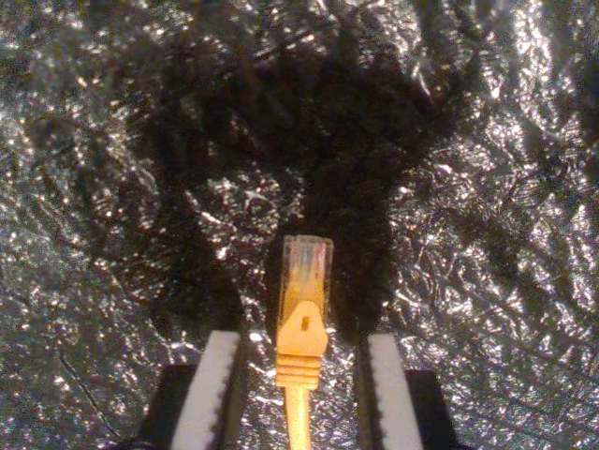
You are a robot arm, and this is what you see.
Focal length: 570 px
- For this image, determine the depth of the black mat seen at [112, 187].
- 0.122 meters.
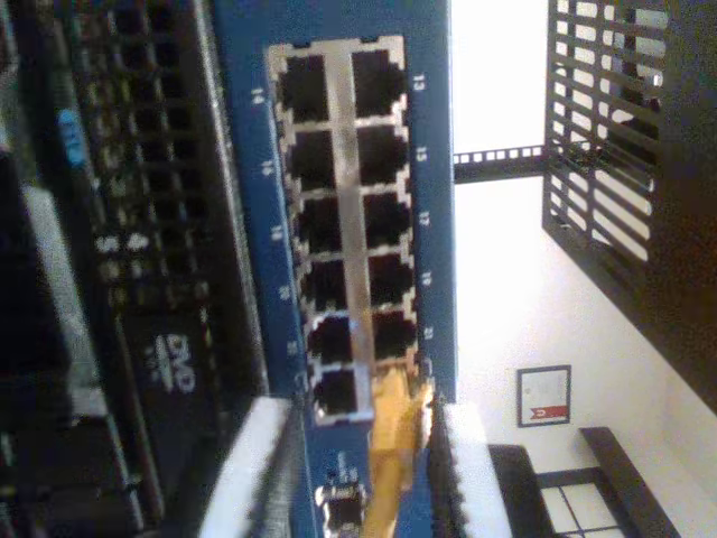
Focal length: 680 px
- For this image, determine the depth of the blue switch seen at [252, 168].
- 0.137 meters.
